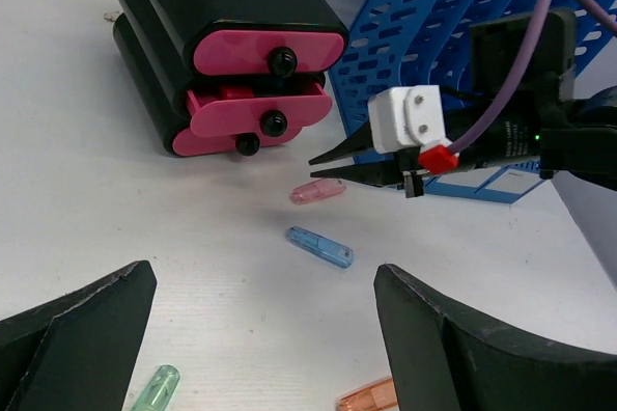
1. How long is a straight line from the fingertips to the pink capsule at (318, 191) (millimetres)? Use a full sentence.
The pink capsule at (318, 191) is located 393 millimetres from the end effector's fingertips.
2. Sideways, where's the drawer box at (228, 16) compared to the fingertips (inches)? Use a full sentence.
With respect to the gripper tips, the lateral displacement of the drawer box at (228, 16) is 1.6 inches to the left.
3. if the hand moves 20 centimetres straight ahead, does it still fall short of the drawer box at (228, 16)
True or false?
true
